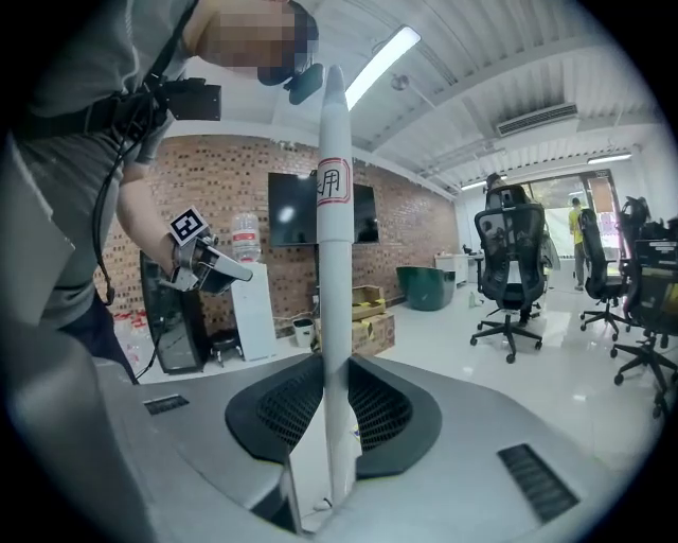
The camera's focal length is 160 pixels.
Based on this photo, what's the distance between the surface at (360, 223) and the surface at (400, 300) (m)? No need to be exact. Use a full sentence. A string stretched from the surface at (360, 223) to the surface at (400, 300) would measure 2.0 metres.
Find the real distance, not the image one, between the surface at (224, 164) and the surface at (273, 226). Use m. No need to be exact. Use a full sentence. The vector from the surface at (224, 164) to the surface at (273, 226) has a length of 1.2 metres.
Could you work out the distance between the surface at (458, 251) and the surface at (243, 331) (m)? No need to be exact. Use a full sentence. As the crow flies, the surface at (458, 251) to the surface at (243, 331) is 6.3 metres.
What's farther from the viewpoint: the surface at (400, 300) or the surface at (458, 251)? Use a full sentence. Depth comparison of the surface at (400, 300) and the surface at (458, 251): the farther is the surface at (458, 251).
